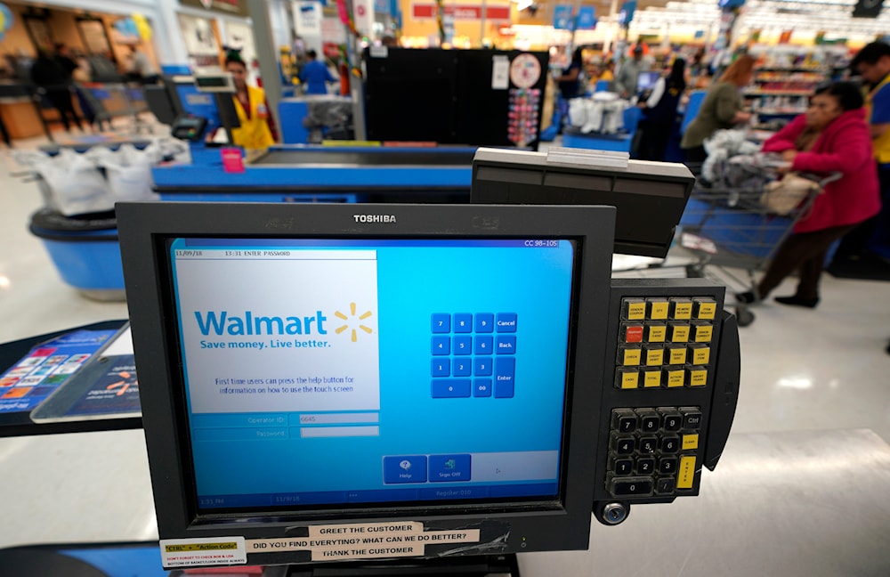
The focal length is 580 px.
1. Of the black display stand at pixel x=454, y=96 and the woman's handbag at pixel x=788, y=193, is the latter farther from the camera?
No.
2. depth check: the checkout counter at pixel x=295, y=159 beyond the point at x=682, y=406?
Yes.
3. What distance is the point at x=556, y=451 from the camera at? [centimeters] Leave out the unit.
95.9
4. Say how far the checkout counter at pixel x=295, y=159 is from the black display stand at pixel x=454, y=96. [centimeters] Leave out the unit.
104.5
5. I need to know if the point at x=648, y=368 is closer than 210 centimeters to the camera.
Yes.
